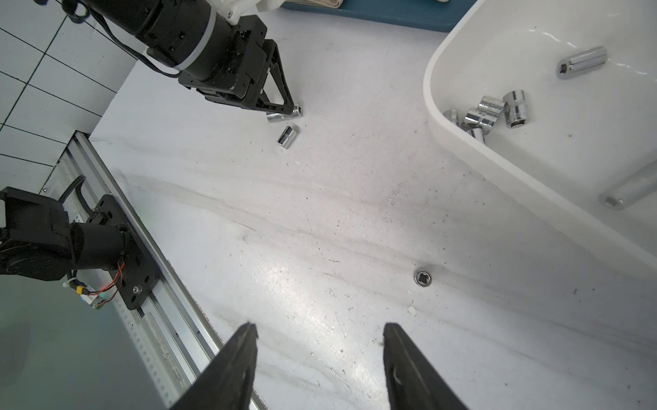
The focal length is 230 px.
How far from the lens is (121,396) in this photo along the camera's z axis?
12.73 inches

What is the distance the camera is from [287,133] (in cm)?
30.3

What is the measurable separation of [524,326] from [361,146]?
22.0 cm

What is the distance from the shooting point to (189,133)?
378 mm

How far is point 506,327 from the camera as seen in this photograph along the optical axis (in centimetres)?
20.0

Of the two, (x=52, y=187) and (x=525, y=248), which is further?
(x=52, y=187)

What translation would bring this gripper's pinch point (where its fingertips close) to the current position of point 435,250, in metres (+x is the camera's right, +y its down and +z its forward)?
(0.114, -0.008, 0.133)

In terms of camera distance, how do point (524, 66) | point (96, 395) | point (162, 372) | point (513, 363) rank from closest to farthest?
point (513, 363) → point (524, 66) → point (162, 372) → point (96, 395)

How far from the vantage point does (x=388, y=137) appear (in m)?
0.265

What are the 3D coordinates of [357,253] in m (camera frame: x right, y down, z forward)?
(0.041, 0.050, 0.253)

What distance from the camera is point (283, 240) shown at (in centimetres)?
28.6

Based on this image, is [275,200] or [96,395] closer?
[275,200]

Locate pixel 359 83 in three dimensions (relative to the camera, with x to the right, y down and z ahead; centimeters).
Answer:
(4.9, -14.3, 29.0)

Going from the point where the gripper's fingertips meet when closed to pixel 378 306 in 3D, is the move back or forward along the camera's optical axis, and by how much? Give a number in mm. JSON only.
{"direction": "forward", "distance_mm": 142}

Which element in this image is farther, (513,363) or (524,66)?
(524,66)

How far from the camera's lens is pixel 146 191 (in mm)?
386

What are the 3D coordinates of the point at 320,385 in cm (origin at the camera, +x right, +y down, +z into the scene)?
(0.1, 17.8, 24.2)

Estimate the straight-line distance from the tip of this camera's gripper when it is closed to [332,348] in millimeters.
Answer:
176

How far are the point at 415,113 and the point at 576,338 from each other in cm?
23.2

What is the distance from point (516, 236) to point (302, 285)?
21.7 cm

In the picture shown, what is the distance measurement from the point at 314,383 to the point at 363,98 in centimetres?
30.8

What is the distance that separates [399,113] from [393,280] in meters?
0.175

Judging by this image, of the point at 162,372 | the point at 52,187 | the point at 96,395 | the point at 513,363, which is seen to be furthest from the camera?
the point at 52,187

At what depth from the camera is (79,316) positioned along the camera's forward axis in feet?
1.255

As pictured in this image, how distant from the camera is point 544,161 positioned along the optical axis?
0.210 metres

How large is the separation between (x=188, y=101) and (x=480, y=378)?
0.513 m

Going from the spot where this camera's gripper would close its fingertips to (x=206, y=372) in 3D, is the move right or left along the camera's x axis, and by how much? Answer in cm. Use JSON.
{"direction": "left", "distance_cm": 3.5}
